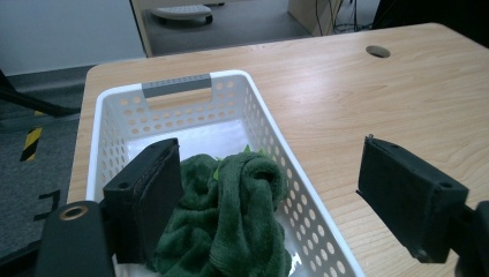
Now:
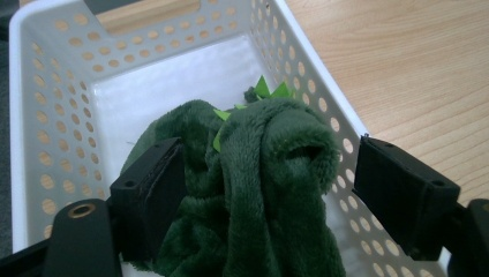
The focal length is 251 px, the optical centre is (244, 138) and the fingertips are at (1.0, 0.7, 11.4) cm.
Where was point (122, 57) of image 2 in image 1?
[153, 125]
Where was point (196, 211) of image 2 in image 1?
[197, 218]
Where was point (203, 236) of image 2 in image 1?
[199, 234]
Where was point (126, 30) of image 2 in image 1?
[161, 108]
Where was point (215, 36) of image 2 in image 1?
[218, 118]
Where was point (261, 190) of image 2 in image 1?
[239, 195]
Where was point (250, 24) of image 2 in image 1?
[243, 113]
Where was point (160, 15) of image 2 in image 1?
[185, 102]
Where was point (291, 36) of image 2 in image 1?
[266, 120]
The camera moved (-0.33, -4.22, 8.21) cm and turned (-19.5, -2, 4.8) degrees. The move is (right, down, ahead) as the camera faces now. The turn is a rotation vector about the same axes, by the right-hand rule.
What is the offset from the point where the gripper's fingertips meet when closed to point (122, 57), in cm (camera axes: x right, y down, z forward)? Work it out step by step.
Same point in image 1: (153, 125)
Lens distortion: small
With the camera's turn undone = (153, 125) rotated by (19.5, 2, -4.8) degrees = (152, 43)
Parallax in x = 152 − 122 = 30 px
Pixels from centre = 152 − 244 = -92 px
Depth = (focal length × move right − pixels from centre × move ahead) ÷ parallax = (251 × (-0.33) − (-92) × 8.21) ÷ 30 = (-82.83 − (-755.32)) ÷ 30 = 672.49 ÷ 30 = 22.4 cm
Right of the camera = (x − centre x) × depth ÷ focal length = (122 − 244) × 22.4 ÷ 251 = -10.9 cm
Down from the camera = (y − centre y) × depth ÷ focal length = (57 − 138) × 22.4 ÷ 251 = -7.2 cm
Offset = (right, down, depth) − fingertips = (-10.9, -7.2, 22.4) − (1.0, 0.7, 11.4) = (-11.9, -7.9, 11.0) cm
Between the fingers? no
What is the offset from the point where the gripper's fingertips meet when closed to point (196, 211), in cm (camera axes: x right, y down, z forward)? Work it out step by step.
Same point in image 1: (197, 218)
Lens distortion: small
With the camera's turn undone = (197, 218) rotated by (19.5, 2, -4.8) degrees = (211, 133)
Parallax in y = 133 − 211 = -78 px
Pixels from centre = 133 − 138 = -5 px
Depth = (focal length × move down − pixels from centre × move ahead) ÷ parallax = (251 × (-4.22) − (-5) × 8.21) ÷ (-78) = (-1059.22 − (-41.05)) ÷ (-78) = -1018.17 ÷ (-78) = 13.1 cm
Right of the camera = (x − centre x) × depth ÷ focal length = (196 − 244) × 13.1 ÷ 251 = -2.5 cm
Down from the camera = (y − centre y) × depth ÷ focal length = (211 − 138) × 13.1 ÷ 251 = 3.8 cm
Offset = (right, down, depth) − fingertips = (-2.5, 3.8, 13.1) − (1.0, 0.7, 11.4) = (-3.5, 3.1, 1.7) cm
Between the fingers? no
